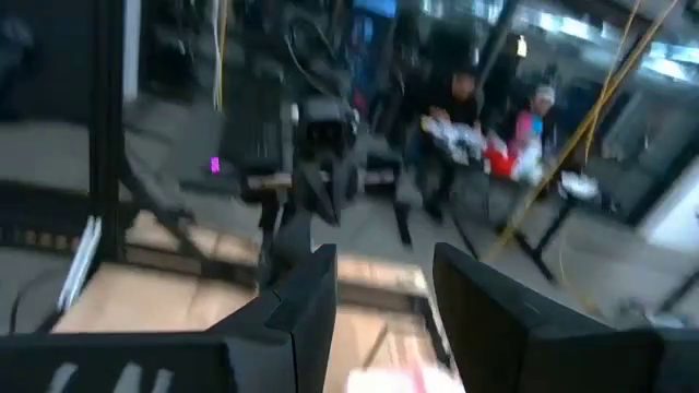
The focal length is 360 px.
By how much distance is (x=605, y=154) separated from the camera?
160.92 inches

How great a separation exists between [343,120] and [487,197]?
3.567m

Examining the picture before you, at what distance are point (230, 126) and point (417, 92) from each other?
2.365 m

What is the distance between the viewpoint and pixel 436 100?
3.370m

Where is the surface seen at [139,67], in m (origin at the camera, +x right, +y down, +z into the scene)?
(-2.087, -1.248, 3.360)

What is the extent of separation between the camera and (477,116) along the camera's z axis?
3.327 metres

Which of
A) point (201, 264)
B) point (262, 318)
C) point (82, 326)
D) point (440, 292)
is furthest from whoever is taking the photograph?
point (201, 264)

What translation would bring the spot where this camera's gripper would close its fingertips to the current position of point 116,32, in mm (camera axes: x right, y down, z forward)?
(-366, -263, 408)

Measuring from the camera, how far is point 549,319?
0.062 m

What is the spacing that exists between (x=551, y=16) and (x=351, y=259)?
346.5 centimetres

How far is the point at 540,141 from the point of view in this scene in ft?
9.480

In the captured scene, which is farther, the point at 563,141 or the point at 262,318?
the point at 563,141

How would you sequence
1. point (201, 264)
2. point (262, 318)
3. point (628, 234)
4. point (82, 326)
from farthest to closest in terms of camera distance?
point (628, 234) > point (201, 264) > point (82, 326) > point (262, 318)

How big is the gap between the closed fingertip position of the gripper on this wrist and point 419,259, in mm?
2838

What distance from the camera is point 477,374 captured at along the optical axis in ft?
0.251

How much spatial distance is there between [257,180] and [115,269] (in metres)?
0.515

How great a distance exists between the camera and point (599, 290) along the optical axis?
3323 millimetres

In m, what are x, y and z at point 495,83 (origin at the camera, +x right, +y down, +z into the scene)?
(1.344, -1.103, 3.419)

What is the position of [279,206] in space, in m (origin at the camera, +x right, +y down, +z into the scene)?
(-0.093, 0.012, 0.426)

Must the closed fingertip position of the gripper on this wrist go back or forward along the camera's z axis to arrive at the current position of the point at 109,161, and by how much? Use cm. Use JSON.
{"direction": "forward", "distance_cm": 49.1}

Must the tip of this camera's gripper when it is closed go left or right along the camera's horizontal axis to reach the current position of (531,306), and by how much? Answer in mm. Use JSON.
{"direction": "right", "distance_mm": 22}

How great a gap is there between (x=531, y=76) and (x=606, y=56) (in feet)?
2.524

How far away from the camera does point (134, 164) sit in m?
0.638

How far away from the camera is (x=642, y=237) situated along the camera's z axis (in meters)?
4.629

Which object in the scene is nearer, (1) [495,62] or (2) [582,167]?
(2) [582,167]

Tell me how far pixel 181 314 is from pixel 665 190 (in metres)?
5.623
